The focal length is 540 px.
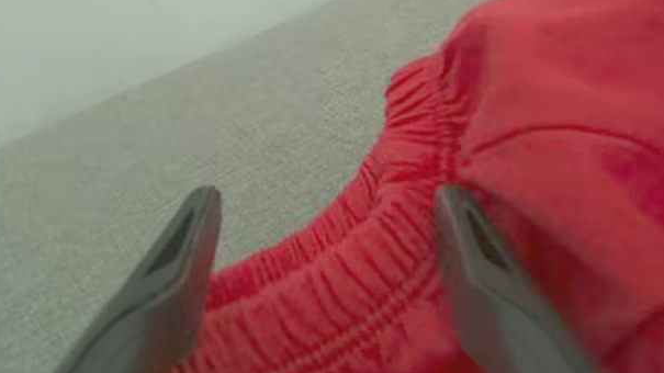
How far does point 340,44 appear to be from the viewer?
0.312 m

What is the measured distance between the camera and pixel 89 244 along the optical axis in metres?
0.198

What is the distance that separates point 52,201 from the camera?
22.1cm

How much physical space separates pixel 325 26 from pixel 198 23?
0.611ft

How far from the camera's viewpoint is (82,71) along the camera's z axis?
17.08 inches

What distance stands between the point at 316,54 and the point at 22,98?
263 millimetres

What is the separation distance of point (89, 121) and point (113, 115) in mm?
13

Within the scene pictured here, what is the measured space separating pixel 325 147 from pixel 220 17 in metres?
0.304

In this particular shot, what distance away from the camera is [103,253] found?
193 mm

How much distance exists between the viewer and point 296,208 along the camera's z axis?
0.203 metres

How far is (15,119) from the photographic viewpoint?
420 millimetres

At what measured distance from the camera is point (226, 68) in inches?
12.11

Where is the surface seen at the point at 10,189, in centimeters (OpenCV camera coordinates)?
(-14.4, 0.1, 23.4)

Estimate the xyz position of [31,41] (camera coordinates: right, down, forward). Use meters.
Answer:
(-0.231, -0.112, 0.401)

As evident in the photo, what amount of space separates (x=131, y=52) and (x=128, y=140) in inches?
9.04

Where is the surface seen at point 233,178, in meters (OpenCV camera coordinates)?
(-0.041, -0.003, 0.222)

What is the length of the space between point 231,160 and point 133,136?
6.1cm

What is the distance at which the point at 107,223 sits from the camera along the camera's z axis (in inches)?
8.14
